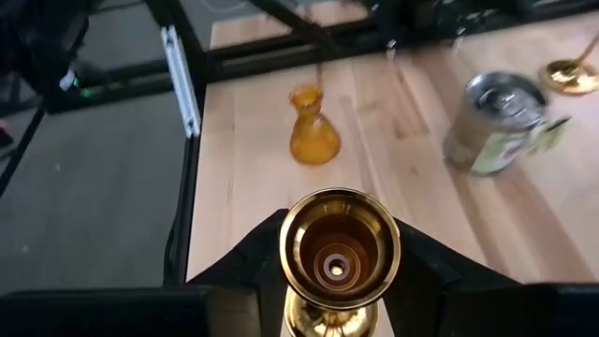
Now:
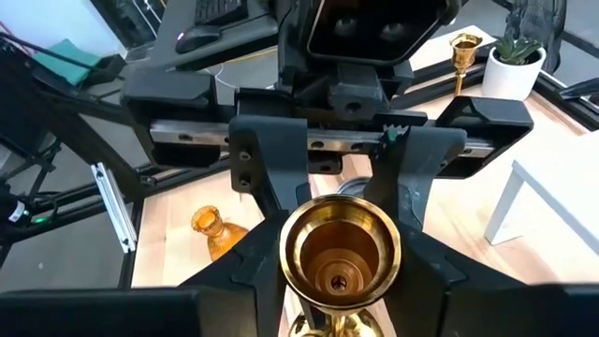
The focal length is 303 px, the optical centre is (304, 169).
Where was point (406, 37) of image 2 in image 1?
moved
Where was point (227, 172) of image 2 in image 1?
[307, 67]
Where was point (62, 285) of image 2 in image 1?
[81, 189]
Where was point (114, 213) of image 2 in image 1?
[181, 88]
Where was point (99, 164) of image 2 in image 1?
[171, 27]
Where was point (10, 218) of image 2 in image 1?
[60, 85]
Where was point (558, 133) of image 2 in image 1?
out of view
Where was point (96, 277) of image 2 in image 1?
[115, 186]
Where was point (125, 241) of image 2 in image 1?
[190, 124]
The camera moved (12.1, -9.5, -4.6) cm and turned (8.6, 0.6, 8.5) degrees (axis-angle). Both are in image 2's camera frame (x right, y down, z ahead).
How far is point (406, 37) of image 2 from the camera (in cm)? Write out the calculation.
Same point in image 1: it moved, so can't triangulate
Estimated depth ≈ 12.5 cm
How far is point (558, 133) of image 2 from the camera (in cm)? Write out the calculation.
Same point in image 1: out of view, so can't triangulate
Estimated depth ≈ 45.7 cm
